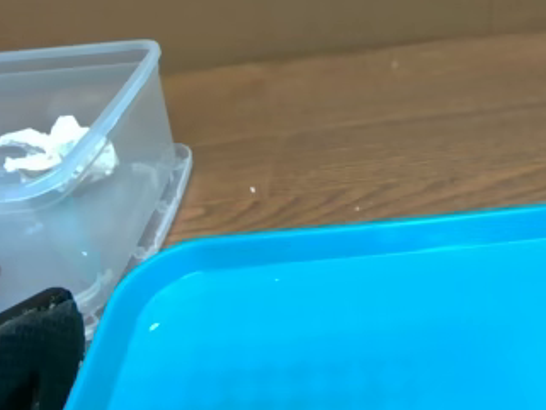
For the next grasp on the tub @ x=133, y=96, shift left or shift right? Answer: left
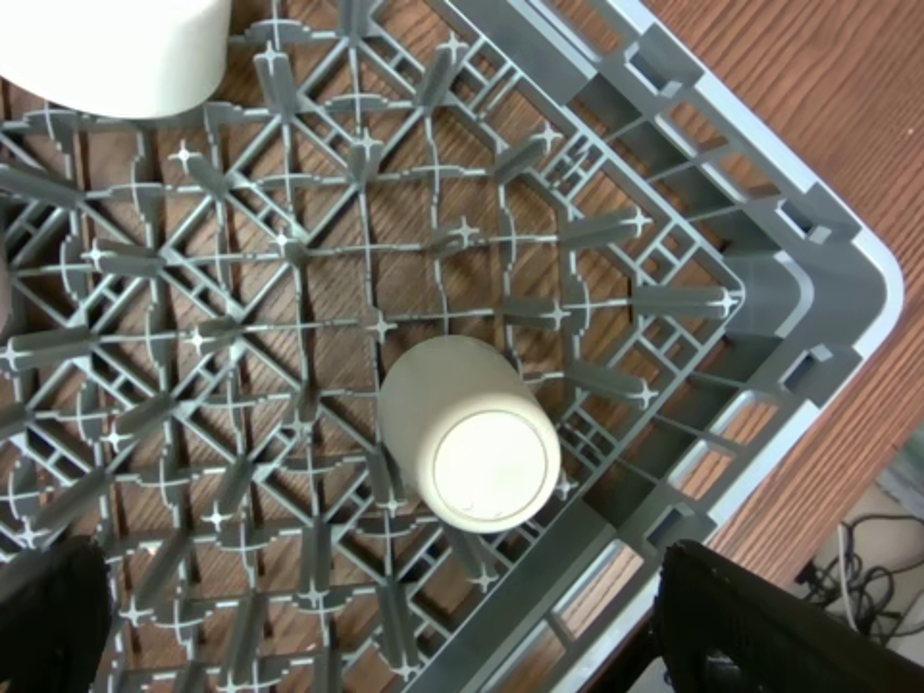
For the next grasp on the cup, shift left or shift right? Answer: right
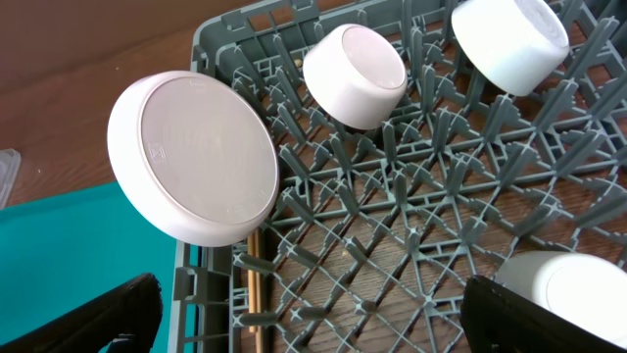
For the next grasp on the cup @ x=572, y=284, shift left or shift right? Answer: right
